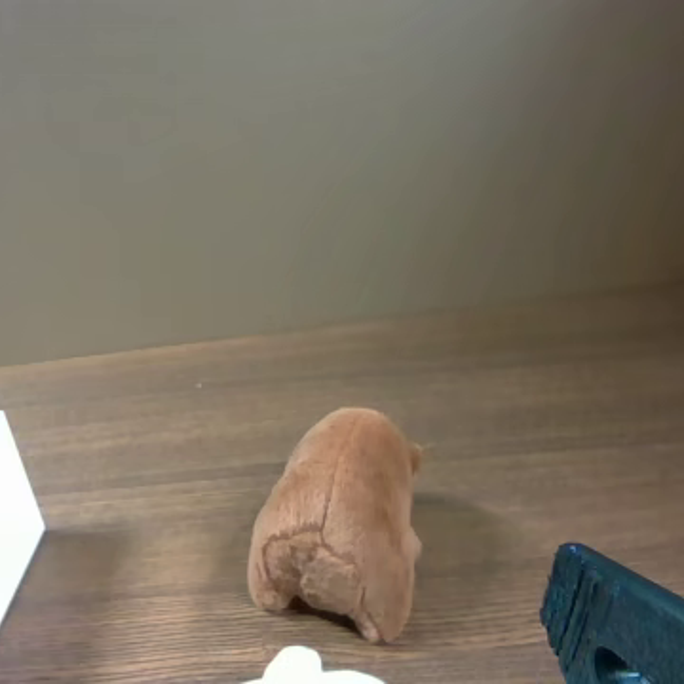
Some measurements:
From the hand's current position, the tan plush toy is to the right.
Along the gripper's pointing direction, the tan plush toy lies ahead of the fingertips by six inches.
